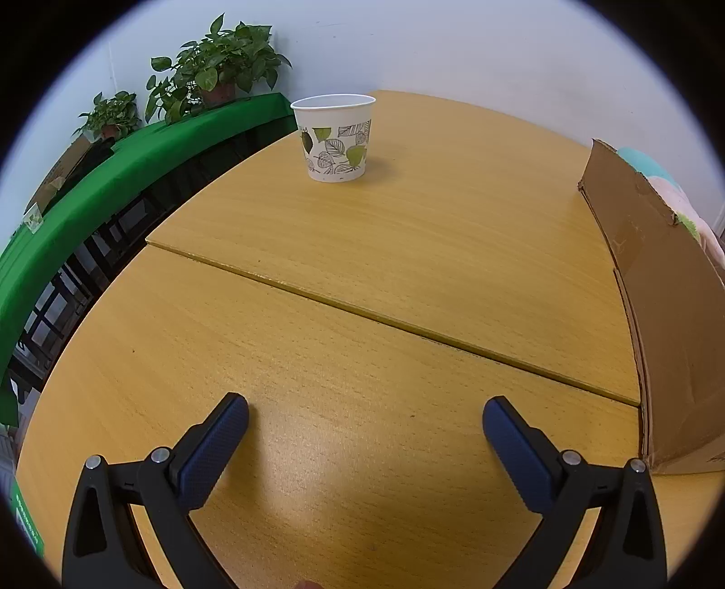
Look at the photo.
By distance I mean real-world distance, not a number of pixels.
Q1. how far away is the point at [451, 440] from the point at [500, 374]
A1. Approximately 3.7cm.

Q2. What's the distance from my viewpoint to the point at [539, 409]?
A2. Approximately 9.7cm.

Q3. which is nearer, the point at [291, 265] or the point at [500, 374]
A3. The point at [500, 374].

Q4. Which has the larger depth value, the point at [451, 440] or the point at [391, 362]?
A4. The point at [391, 362].

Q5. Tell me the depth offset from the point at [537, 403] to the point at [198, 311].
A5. Approximately 3.2cm.

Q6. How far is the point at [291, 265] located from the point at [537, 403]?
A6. Approximately 14.1cm.

